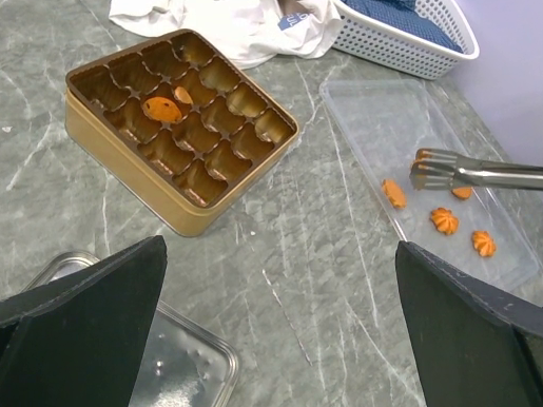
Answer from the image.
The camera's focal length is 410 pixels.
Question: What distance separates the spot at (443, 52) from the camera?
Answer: 68.8 centimetres

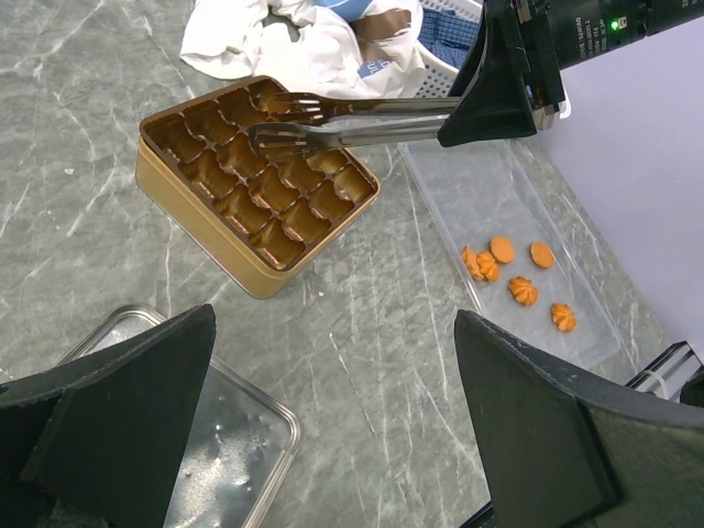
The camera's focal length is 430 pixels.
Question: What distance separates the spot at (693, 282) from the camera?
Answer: 69.8 centimetres

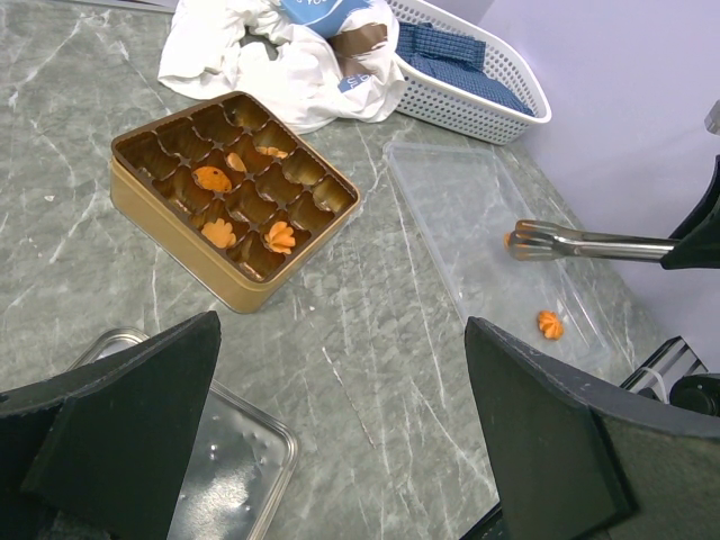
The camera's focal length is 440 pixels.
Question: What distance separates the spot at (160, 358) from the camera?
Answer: 10.7 centimetres

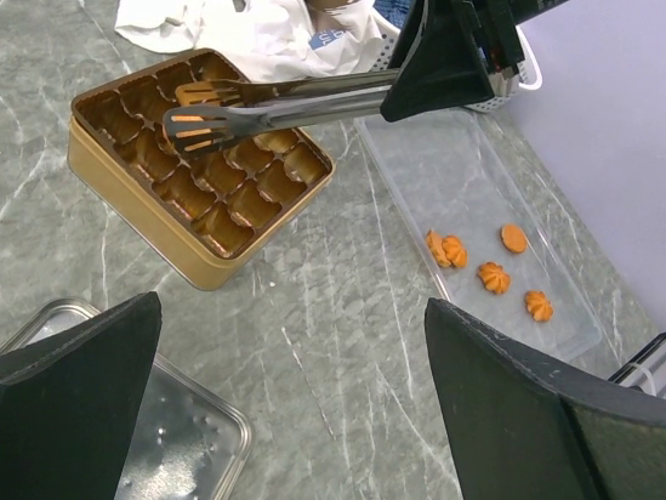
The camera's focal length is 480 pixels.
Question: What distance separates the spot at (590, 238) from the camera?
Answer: 77.9 centimetres

